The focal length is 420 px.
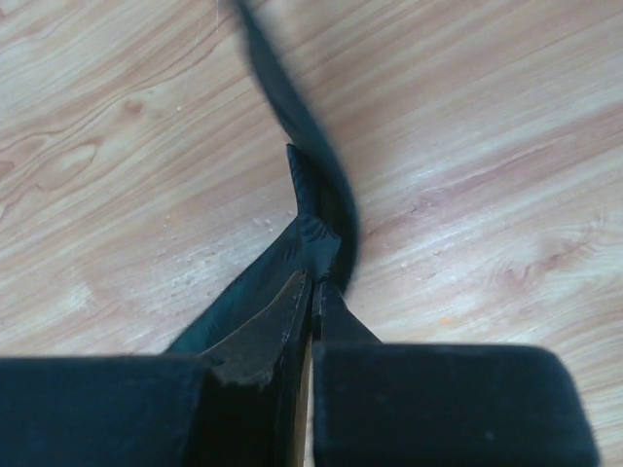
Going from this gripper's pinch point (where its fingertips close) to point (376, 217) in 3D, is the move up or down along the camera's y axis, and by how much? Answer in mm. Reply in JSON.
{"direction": "up", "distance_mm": 25}

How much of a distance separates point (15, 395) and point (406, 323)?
0.687 feet

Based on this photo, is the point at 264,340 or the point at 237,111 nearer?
the point at 264,340

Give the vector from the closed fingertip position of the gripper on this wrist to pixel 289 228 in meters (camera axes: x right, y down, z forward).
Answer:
(-0.012, -0.020, 0.071)

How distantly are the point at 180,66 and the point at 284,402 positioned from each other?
19.2cm

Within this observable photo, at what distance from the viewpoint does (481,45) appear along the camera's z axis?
189mm

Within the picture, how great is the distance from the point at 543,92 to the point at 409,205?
81mm

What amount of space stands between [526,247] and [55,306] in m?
0.269

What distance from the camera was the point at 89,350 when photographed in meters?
0.260

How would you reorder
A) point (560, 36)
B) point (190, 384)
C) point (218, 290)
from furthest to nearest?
point (218, 290)
point (560, 36)
point (190, 384)

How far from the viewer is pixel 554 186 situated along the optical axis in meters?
0.198

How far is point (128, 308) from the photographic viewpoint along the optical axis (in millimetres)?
249

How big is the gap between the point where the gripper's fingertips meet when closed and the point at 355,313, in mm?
86

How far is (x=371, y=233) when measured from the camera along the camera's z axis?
0.711ft

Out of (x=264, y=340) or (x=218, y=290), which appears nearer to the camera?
(x=264, y=340)

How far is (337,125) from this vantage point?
20.7 cm

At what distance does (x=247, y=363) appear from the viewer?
0.073 metres

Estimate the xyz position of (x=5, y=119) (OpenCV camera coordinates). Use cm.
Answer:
(-16.6, -6.2, 23.3)

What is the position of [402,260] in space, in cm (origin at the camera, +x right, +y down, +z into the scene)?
(4.8, 1.4, 21.8)

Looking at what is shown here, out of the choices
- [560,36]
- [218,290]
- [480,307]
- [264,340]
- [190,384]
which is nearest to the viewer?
[190,384]

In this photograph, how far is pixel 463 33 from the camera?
0.619ft

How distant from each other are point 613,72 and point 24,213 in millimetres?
315

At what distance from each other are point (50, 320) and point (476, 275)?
0.250 meters

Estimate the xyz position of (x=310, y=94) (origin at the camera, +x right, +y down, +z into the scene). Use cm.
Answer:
(0.0, -6.8, 20.6)

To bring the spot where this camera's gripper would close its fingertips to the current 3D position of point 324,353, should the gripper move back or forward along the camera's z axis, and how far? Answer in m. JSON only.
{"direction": "back", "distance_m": 0.116}

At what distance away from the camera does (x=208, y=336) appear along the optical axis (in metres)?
0.237

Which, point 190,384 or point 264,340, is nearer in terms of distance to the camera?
point 190,384
